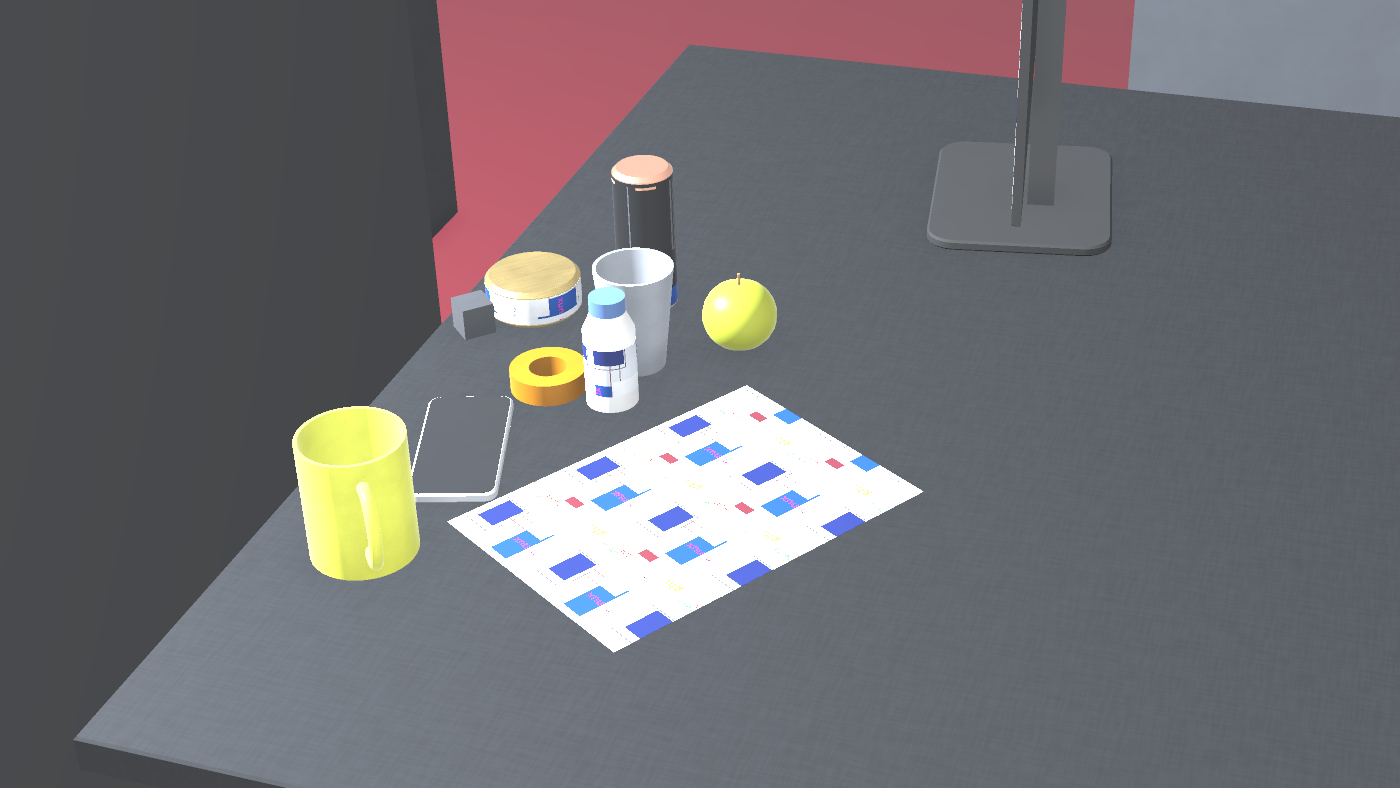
Question: Where along the depth axis is the bottle located at (609, 352), counting from the camera? A rough figure will do.
Answer: Approximately 1.7 meters

Question: What's the depth of point (1144, 497) in this frame? A rough figure will do.
Answer: Approximately 1.6 meters

Question: From the camera, how far is the cup located at (641, 298)? A rough figure will do.
Answer: Approximately 1.7 meters

Question: how far is point (749, 188) from the cup located at (641, 298) in real life
A rough figure will do.
Answer: Approximately 0.4 meters

Question: What's the z-distance of the mug located at (360, 498) from the camera? A rough figure will do.
Answer: Approximately 1.5 meters

